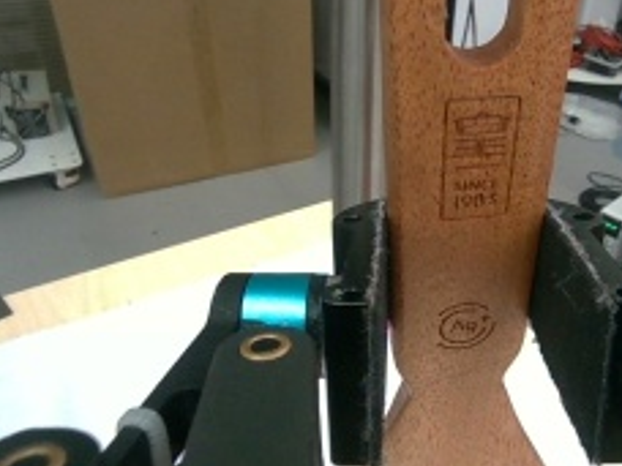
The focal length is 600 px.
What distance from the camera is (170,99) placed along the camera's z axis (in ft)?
6.357

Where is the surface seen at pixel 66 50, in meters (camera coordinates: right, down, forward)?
(-0.678, -0.516, 1.781)

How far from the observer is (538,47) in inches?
2.97

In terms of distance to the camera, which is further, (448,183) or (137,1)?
(137,1)

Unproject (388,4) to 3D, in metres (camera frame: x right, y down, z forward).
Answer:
(0.010, -0.030, 0.075)

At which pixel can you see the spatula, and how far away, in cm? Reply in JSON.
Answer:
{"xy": [478, 175], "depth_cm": 8.3}

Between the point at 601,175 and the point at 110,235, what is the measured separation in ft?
5.595

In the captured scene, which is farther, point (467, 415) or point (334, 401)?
point (467, 415)

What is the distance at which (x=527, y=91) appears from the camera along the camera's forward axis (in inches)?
3.07

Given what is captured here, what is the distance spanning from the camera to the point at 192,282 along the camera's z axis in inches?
25.31

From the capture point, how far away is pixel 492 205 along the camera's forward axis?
0.085 meters

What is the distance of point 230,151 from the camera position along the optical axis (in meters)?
2.103

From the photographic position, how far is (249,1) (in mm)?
1853

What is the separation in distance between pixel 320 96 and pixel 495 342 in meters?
2.649

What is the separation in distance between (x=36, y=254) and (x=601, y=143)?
2084mm

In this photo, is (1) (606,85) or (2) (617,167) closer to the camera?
(2) (617,167)

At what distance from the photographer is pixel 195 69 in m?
1.912

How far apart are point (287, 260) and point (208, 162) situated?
1.487 metres
